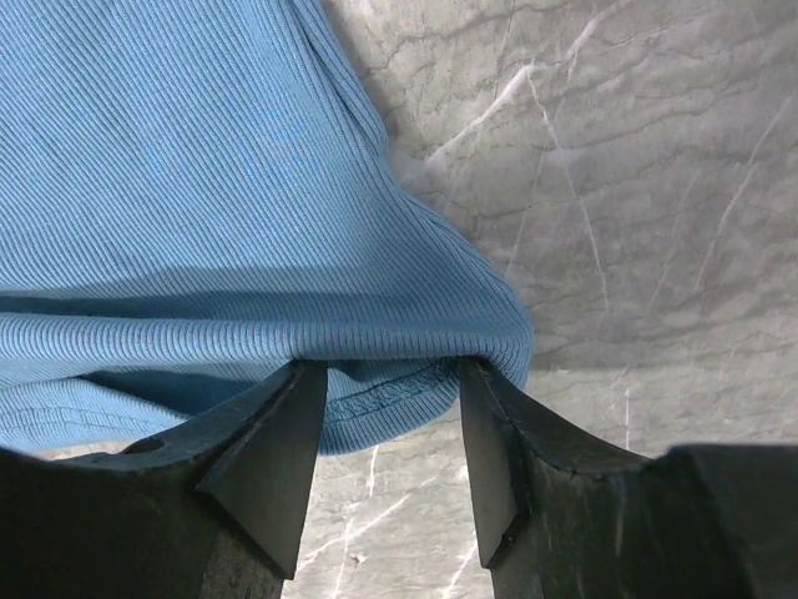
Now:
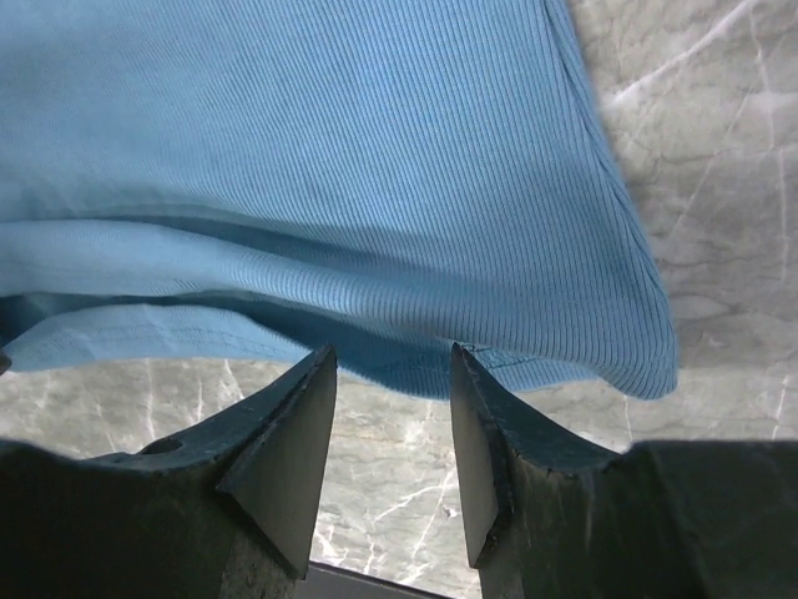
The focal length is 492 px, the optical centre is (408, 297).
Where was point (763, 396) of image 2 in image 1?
[612, 408]
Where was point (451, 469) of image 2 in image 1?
[349, 519]
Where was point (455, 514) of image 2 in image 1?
[364, 559]
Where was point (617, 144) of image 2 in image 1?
[436, 205]
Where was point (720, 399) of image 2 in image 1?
[577, 417]
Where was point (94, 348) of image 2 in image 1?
out of view
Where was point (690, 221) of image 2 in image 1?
[518, 268]
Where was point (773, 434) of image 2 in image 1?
[627, 438]
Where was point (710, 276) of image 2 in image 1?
[545, 314]
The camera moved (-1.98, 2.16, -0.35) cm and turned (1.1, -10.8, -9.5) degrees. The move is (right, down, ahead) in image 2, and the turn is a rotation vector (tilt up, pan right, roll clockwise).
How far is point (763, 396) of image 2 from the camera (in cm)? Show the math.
In image 1: (612, 408)
Lens distortion: small
With the camera's turn undone = (612, 408) rotated by (-1.1, 10.8, 9.5) degrees = (707, 474)
Parallax in y = 474 − 396 = 78 px
Pixels from centre = 474 − 297 = 177 px
Depth = (focal length × move down − pixels from centre × move ahead) / parallax = (492 × 2.16 − 177 × (-0.35)) / 78 = (1062.72 − (-61.95)) / 78 = 1124.67 / 78 = 14.4 cm
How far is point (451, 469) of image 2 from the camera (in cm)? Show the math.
In image 1: (349, 519)
Lens distortion: small
With the camera's turn undone = (349, 519) rotated by (-1.1, 10.8, 9.5) degrees = (405, 523)
Parallax in y = 523 − 469 = 54 px
Pixels from centre = 523 − 297 = 226 px
Depth = (focal length × move down − pixels from centre × move ahead) / parallax = (492 × 2.16 − 226 × (-0.35)) / 54 = (1062.72 − (-79.1)) / 54 = 1141.82 / 54 = 21.1 cm
